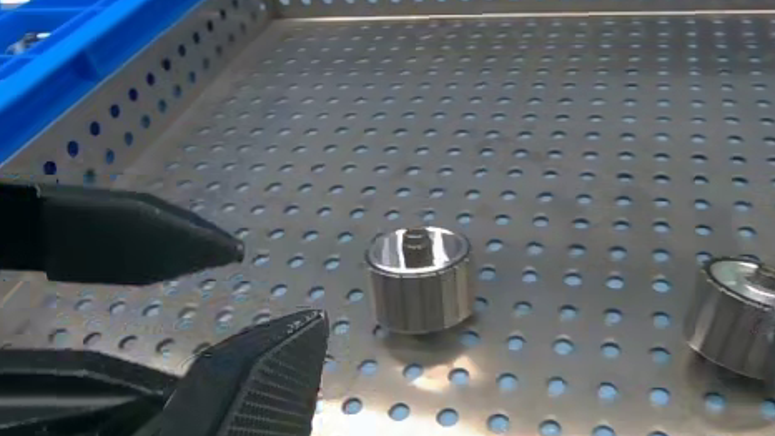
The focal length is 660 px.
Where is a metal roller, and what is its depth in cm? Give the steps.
Position in the image: (742, 295)
Edges: (725, 367), (771, 266)
Size in the image = √((771 - 725)² + (367 - 266)²) = 111 px
Physical size ≈ 3.4 cm
Distance = focal length · physical size / size in the image = 660 · 3.4 / 111 = 20.2 cm
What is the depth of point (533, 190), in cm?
27.9
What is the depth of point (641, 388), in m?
0.204
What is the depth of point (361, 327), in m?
0.235
